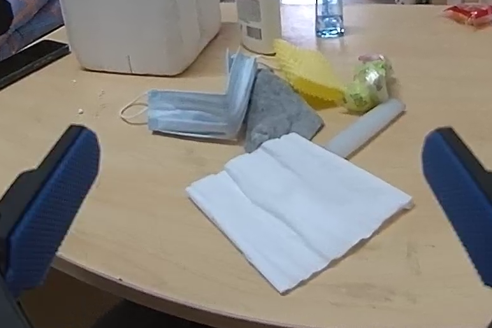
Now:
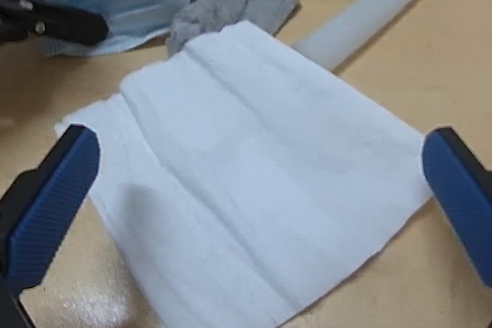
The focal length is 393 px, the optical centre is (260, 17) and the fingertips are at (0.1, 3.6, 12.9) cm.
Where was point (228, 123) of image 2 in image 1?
[286, 181]
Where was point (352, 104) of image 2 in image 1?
[353, 172]
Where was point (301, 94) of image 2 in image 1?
[325, 168]
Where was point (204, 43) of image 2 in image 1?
[271, 144]
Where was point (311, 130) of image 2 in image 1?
[331, 185]
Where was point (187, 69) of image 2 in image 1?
[262, 156]
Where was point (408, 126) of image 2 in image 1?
[384, 182]
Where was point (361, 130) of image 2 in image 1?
[357, 184]
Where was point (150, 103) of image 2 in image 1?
[243, 173]
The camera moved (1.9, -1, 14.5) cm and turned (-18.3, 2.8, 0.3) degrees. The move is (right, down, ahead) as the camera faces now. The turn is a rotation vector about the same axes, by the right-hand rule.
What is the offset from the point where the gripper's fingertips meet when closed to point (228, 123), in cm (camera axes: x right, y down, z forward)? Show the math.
In image 1: (286, 181)
Lens distortion: too large to triangulate
Estimated depth: about 14.9 cm
Right of the camera = (x - centre x) * depth / focal length = (228 - 260) * 14.9 / 393 = -1.2 cm
Down from the camera = (y - centre y) * depth / focal length = (123 - 17) * 14.9 / 393 = 4.0 cm
Offset = (right, down, depth) - fingertips = (-1.2, 4.0, 14.9) - (0.1, 3.6, 12.9) = (-1.3, 0.4, 2.0) cm
Between the fingers? no
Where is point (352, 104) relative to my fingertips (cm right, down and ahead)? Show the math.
In image 1: (353, 172)
Lens distortion: too large to triangulate
Estimated depth: about 15.0 cm
Right of the camera = (x - centre x) * depth / focal length = (352 - 260) * 15.0 / 393 = 3.5 cm
Down from the camera = (y - centre y) * depth / focal length = (104 - 17) * 15.0 / 393 = 3.3 cm
Offset = (right, down, depth) - fingertips = (3.5, 3.3, 15.0) - (0.1, 3.6, 12.9) = (3.4, -0.3, 2.1) cm
Between the fingers? no
